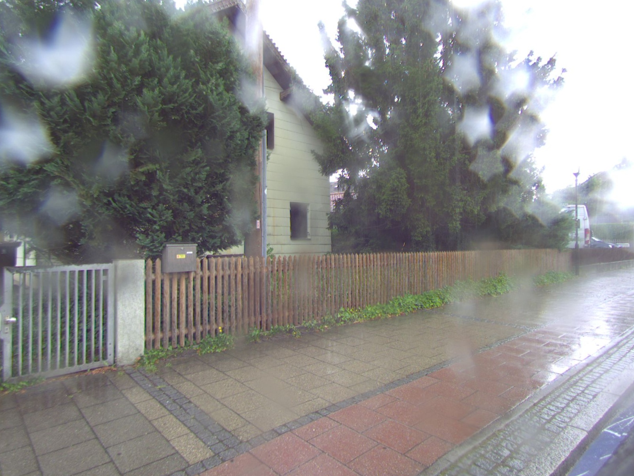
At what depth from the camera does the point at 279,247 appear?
39.4 feet

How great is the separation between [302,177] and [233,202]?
302 inches

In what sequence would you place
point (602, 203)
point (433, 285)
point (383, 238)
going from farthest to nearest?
1. point (602, 203)
2. point (383, 238)
3. point (433, 285)

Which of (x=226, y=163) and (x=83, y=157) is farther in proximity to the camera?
(x=226, y=163)

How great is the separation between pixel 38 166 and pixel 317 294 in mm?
4498

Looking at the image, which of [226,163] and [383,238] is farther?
[383,238]

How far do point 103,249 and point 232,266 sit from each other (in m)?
1.72

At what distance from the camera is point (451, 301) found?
8411 mm

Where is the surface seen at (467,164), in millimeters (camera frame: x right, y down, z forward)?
(3638, -1725, 9774)

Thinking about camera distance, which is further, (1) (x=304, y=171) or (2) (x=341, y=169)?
(1) (x=304, y=171)

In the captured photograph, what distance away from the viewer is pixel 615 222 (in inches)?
1104

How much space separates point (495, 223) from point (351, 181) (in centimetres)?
516

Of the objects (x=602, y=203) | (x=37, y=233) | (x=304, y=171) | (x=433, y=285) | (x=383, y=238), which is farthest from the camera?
(x=602, y=203)

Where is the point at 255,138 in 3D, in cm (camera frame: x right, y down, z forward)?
(-85, -133, 543)

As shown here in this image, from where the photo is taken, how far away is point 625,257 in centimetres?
1988

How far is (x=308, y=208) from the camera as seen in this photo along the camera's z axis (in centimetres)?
1292

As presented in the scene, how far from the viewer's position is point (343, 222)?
11.7 metres

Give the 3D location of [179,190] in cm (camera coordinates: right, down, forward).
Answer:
(-162, -53, 457)

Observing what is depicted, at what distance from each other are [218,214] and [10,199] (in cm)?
237

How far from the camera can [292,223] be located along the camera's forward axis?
12.5m

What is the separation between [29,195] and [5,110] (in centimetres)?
89

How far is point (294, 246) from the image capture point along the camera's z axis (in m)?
12.4

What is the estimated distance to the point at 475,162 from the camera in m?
9.74
